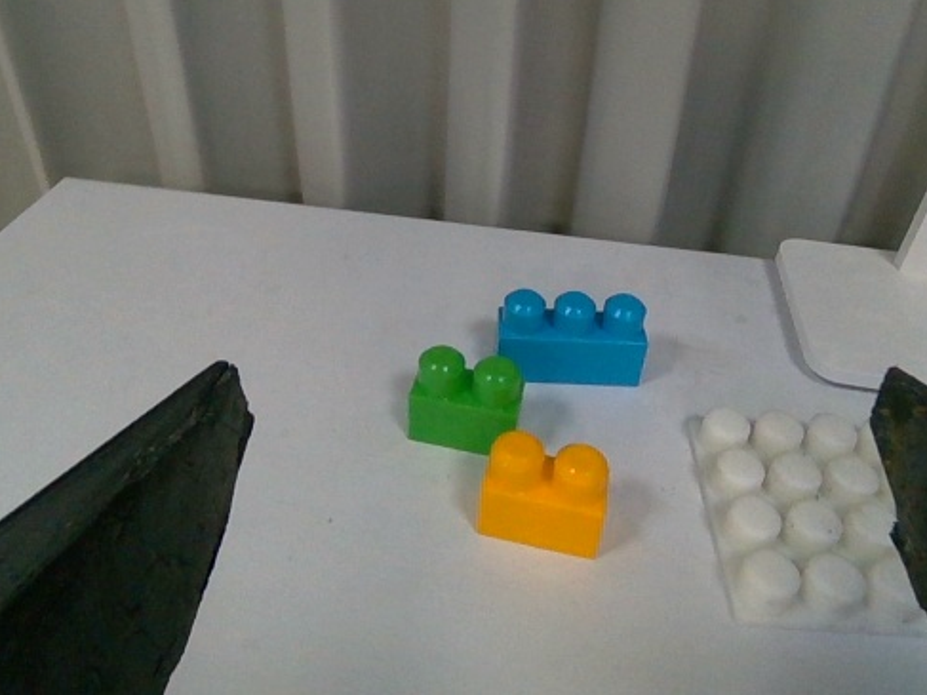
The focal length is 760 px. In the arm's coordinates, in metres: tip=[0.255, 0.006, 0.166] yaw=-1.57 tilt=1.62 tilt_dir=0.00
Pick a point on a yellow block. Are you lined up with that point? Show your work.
Yellow block: pixel (545, 494)
Going straight down, the gripper lands: below the image
Error right in the image ≈ 0.031 m
Error up in the image ≈ 0.204 m
Image right, in the arm's axes = (cos(yaw), sin(yaw)) = (cos(-1.57), sin(-1.57)) = (0.001, -1.000)
Image up, in the arm's axes = (-sin(yaw), cos(yaw)) = (1.000, 0.001)
Move = error right × image right + error up × image up = 0.031 × (0.001, -1.000) + 0.204 × (1.000, 0.001) = (0.204, -0.031) m
New position = tip + move = (0.255, 0.006) + (0.204, -0.031) = (0.459, -0.025) m
Distance to move = √(0.204² + (-0.031)²) = 0.206 m
Lined up (within 0.02 m)? 0.206 ≥ 0.02, so no
